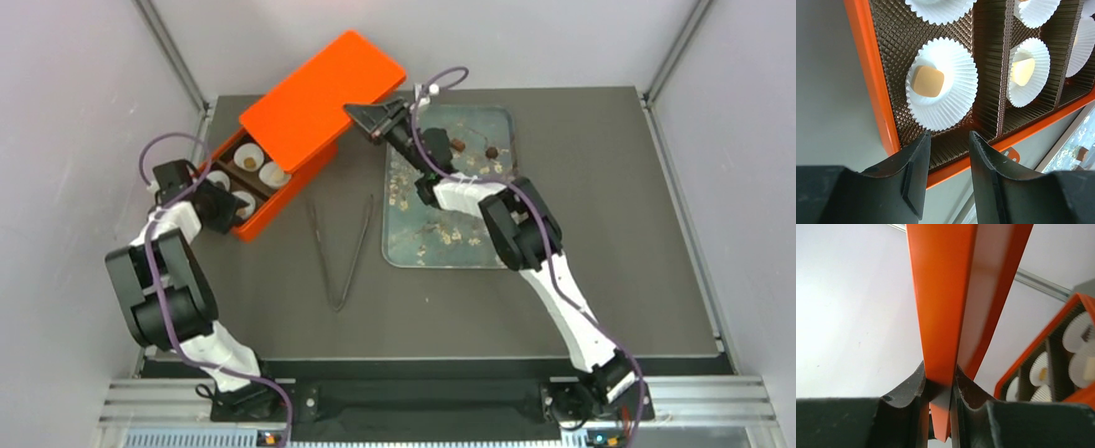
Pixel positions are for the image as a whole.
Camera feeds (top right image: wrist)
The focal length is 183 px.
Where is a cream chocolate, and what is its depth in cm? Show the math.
Pixel: (1023, 71)
Endpoints: (1019, 86), (1024, 59)
Span in pixels = sqrt((1024 - 1019)^2 + (86 - 59)^2) = 27 px
Physical span ≈ 2.9 cm
Distance from the camera = focal length * physical span / span in pixels = 183 * 2.9 / 27 = 19.7 cm
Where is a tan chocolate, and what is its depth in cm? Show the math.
Pixel: (928, 80)
Endpoints: (912, 76), (942, 86)
Span in pixels = sqrt((942 - 912)^2 + (86 - 76)^2) = 32 px
Physical span ≈ 2.7 cm
Distance from the camera = focal length * physical span / span in pixels = 183 * 2.7 / 32 = 15.4 cm
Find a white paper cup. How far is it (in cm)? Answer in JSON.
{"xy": [954, 105], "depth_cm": 17.6}
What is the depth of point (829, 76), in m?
0.132
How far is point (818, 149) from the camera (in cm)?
14.7
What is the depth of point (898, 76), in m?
0.150
